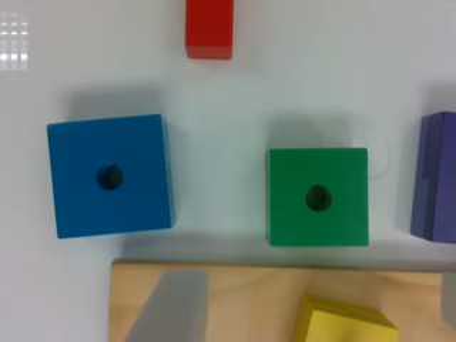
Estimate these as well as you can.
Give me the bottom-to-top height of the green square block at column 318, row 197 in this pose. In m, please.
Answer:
approx. 0.03 meters
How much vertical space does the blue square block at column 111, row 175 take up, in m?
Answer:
approx. 0.03 meters
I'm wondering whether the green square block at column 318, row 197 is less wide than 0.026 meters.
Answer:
no
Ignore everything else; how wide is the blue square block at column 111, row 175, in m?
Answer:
approx. 0.07 meters
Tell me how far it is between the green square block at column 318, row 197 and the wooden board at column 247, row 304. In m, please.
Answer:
approx. 0.08 meters
